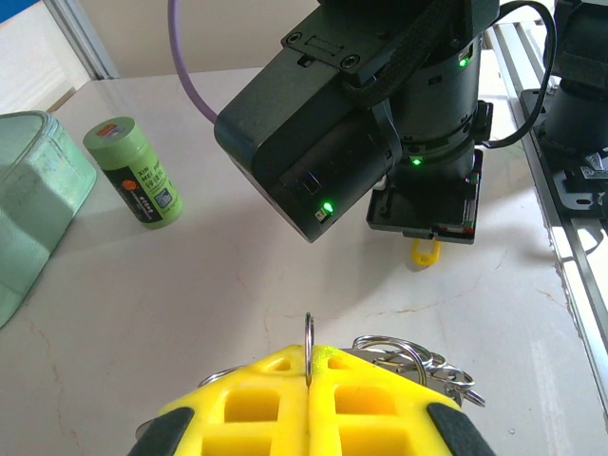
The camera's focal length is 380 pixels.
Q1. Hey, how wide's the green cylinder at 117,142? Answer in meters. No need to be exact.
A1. 0.05 m.

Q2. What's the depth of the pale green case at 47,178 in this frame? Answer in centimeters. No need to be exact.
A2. 39 cm.

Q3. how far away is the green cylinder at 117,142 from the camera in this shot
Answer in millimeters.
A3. 323 mm.

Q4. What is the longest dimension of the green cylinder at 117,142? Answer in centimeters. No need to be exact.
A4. 11 cm.

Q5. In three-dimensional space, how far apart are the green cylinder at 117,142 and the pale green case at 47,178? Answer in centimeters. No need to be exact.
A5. 13 cm.

